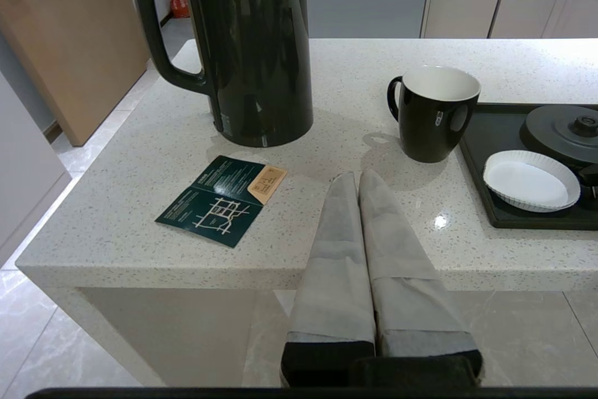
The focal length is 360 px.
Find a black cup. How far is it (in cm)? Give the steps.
Position in the image: (440, 90)
Opposite edges: (408, 156), (443, 67)
Apparent size = √((443 - 408)² + (156 - 67)²) = 96 px
Actual size ≈ 11.9 cm
Depth = focal length · actual size / apparent size = 360 · 11.9 / 96 = 44.6 cm
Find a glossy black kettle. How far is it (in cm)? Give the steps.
Position in the image: (253, 78)
Opposite edges: (160, 73), (309, 73)
Apparent size = 309 - 160 = 149 px
Actual size ≈ 18.1 cm
Depth = focal length · actual size / apparent size = 360 · 18.1 / 149 = 43.7 cm
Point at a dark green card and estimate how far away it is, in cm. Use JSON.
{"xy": [218, 205], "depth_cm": 40.5}
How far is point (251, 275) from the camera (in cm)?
35.1
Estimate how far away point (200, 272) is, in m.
0.35
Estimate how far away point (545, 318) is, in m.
1.16
